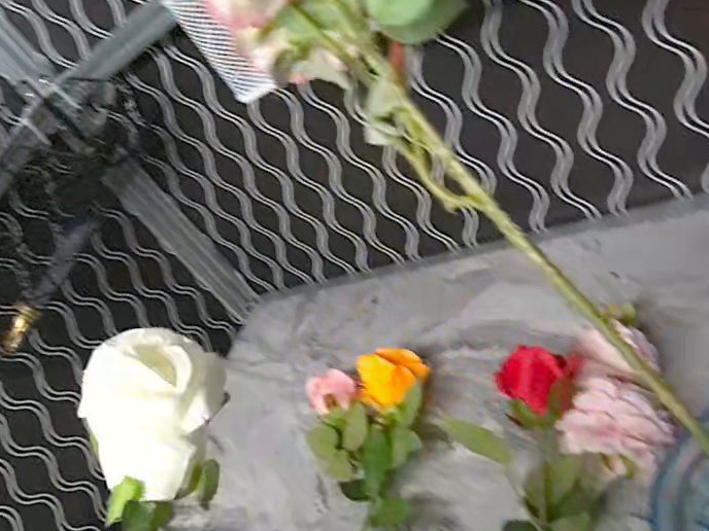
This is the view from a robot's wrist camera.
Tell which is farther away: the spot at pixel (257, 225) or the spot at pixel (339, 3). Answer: the spot at pixel (257, 225)
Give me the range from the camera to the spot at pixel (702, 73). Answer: 0.649 m
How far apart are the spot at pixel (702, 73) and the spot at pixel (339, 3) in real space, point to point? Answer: 0.452 m
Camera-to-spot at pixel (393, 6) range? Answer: 0.280 m
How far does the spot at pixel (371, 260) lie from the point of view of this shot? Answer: 0.957 m
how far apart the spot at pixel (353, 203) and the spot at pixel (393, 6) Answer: 0.620 m
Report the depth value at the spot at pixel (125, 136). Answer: 0.923 m
